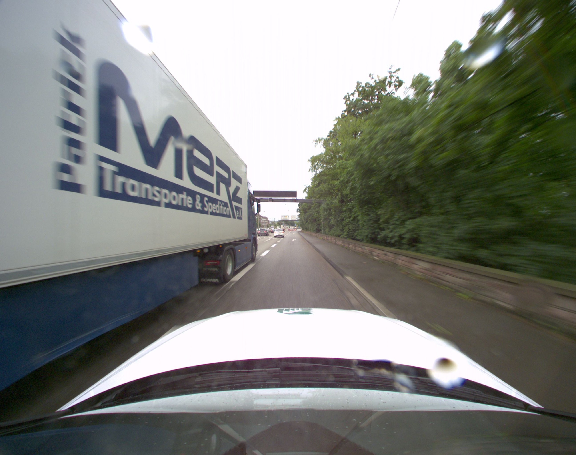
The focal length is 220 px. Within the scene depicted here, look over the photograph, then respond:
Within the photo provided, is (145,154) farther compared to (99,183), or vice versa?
(145,154)

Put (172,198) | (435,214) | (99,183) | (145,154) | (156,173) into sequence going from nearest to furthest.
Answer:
(99,183)
(145,154)
(156,173)
(172,198)
(435,214)

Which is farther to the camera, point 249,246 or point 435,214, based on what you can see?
point 249,246

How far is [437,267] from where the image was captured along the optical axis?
537 centimetres

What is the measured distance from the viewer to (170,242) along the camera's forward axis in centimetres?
340

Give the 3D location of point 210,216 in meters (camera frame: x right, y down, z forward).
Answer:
(-1.87, -0.21, 4.93)

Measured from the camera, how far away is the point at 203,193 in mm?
4631

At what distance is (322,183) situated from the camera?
19.1 meters

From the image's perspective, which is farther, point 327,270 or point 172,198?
point 327,270

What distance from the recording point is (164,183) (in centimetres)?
316

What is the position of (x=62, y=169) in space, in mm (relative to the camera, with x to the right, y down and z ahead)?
(-1976, -480, 1856)

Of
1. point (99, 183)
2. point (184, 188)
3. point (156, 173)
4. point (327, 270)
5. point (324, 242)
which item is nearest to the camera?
point (99, 183)

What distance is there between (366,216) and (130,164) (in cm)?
1240

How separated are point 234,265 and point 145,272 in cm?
394

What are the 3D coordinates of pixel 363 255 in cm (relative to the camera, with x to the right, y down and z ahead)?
(361, 146, 1084)

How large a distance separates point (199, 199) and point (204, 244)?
3.17 feet

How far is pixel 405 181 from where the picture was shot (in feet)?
26.1

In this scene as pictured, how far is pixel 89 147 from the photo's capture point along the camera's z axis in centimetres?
209

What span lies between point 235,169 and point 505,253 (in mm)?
6838

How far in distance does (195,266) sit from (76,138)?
11.4ft

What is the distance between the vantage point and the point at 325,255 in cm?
1143

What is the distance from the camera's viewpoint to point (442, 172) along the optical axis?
5.62 m

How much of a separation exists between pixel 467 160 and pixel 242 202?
22.1 feet
